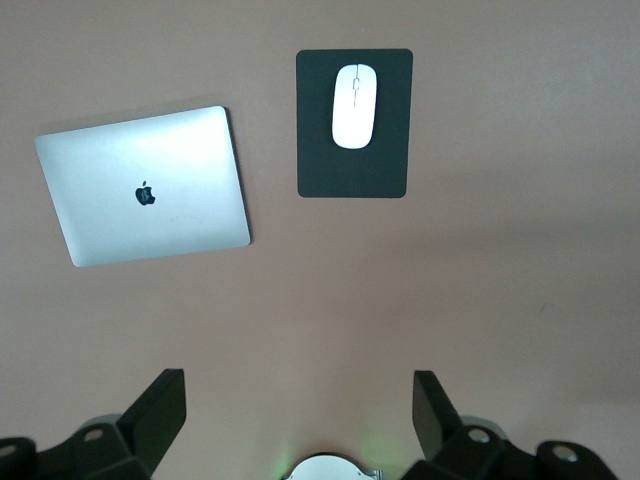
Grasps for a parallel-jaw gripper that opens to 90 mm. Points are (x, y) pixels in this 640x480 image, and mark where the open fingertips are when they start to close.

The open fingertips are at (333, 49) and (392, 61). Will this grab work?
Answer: No

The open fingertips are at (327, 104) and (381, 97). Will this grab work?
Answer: Yes

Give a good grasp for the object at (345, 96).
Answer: [[326, 106], [382, 110]]

